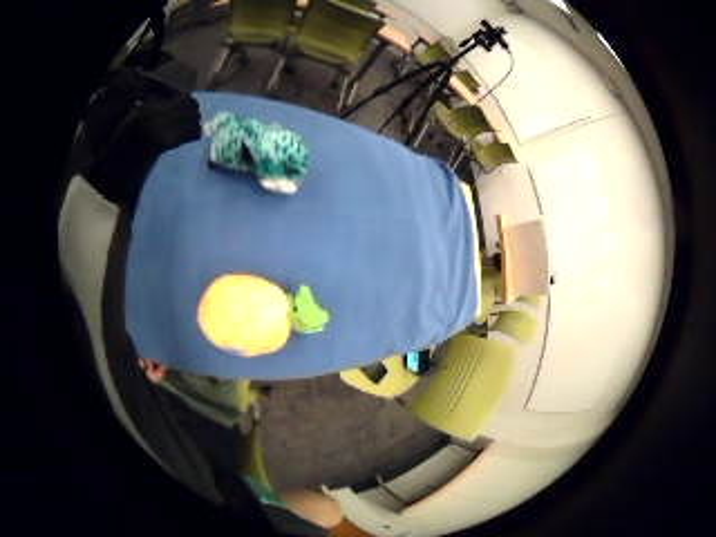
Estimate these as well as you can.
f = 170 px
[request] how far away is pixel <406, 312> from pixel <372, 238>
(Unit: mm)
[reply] About 156 mm
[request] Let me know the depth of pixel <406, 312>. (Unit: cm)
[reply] About 31.4 cm
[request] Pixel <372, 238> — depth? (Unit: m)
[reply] About 0.293 m
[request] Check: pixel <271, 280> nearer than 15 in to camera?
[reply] Yes
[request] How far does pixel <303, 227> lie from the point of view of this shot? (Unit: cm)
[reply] About 23.5 cm
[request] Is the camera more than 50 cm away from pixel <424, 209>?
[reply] No
